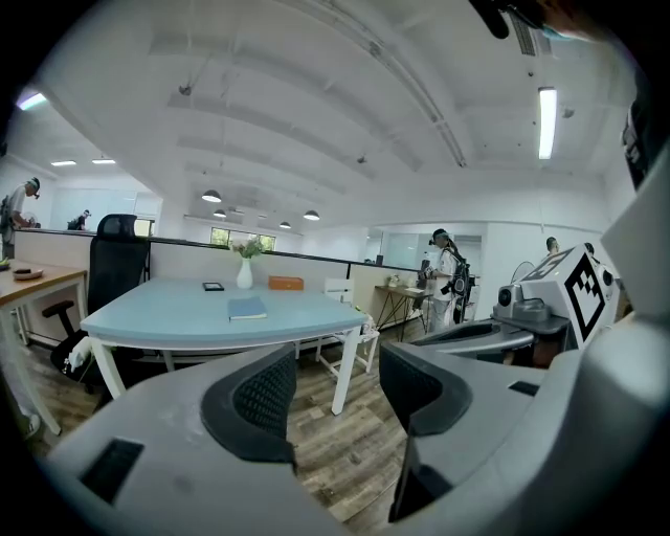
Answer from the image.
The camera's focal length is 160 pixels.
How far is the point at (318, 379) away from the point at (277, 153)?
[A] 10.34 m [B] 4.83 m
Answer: B
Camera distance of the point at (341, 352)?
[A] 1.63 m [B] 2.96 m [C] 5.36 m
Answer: A
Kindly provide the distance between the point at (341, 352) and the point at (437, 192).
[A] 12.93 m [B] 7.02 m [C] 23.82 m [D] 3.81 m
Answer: D
